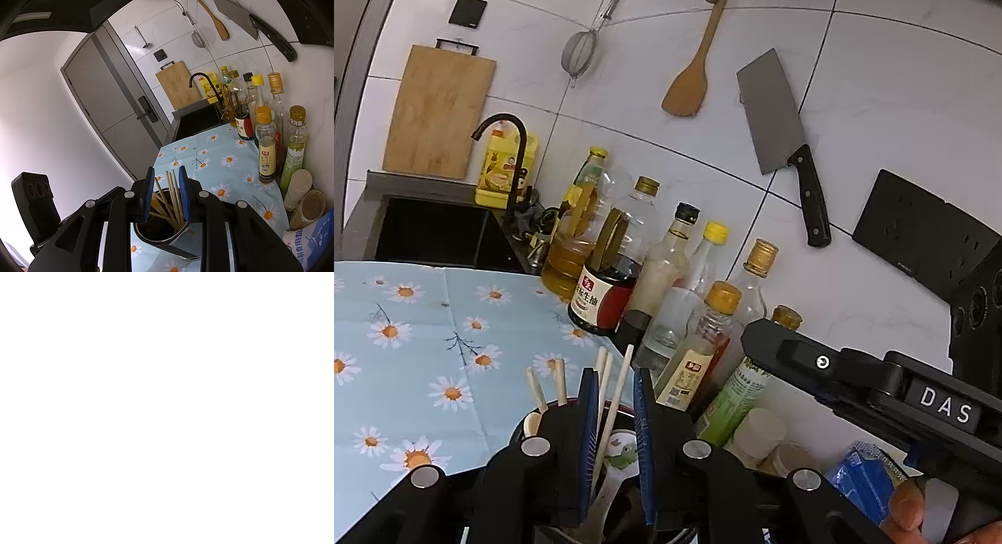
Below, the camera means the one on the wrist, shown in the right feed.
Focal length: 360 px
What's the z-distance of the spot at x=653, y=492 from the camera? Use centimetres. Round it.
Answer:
7
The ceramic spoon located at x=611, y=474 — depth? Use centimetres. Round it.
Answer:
20
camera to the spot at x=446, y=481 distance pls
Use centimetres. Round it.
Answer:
6
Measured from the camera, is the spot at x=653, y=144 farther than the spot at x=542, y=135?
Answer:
no
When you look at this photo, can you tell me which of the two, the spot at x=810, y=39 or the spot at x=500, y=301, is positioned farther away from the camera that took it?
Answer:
spot at x=500, y=301
